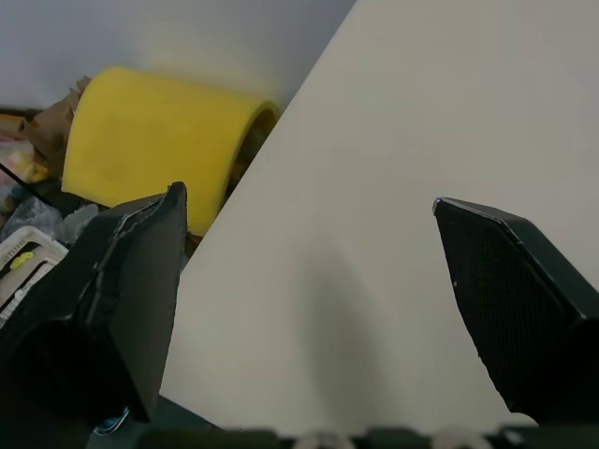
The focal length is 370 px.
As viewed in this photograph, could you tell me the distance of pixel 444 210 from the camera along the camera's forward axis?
3.79 inches

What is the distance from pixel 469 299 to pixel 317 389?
0.238 feet

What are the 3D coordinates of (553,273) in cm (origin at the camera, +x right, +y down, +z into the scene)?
(4.2, 0.8, 6.1)

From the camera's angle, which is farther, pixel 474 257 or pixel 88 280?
pixel 474 257

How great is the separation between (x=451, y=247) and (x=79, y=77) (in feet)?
3.242

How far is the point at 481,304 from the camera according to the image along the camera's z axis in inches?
3.05

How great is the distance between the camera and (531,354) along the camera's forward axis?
0.063 meters

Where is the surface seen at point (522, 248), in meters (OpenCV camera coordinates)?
(0.040, 0.004, 0.065)

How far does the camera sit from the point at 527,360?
0.210 ft

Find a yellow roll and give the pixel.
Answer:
(160, 140)

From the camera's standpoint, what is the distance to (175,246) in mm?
84

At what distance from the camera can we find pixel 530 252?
64 millimetres

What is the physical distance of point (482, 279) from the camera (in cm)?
7.7

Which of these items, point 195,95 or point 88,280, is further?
point 195,95

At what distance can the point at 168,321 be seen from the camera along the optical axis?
0.255ft
